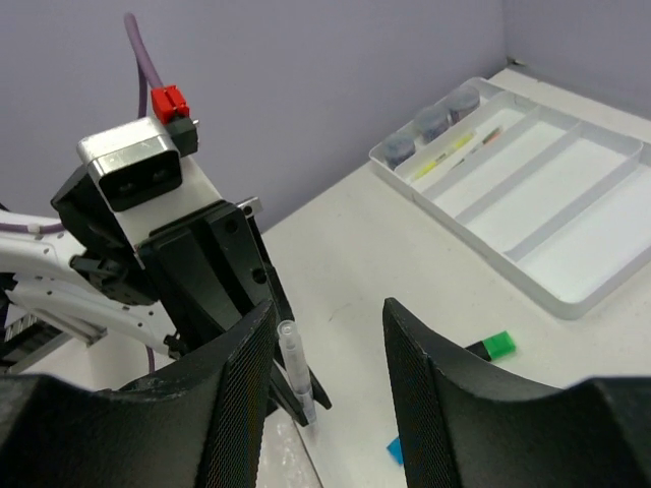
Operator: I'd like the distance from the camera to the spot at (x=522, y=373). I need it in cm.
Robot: 46.7 cm
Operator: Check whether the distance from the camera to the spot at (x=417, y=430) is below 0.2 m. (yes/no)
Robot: Yes
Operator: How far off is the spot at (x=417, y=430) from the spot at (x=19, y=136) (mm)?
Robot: 694 mm
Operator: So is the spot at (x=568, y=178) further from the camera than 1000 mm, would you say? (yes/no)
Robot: No
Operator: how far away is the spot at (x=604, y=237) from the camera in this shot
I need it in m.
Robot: 0.525 m
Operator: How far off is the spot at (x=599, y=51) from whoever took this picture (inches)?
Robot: 25.5 in
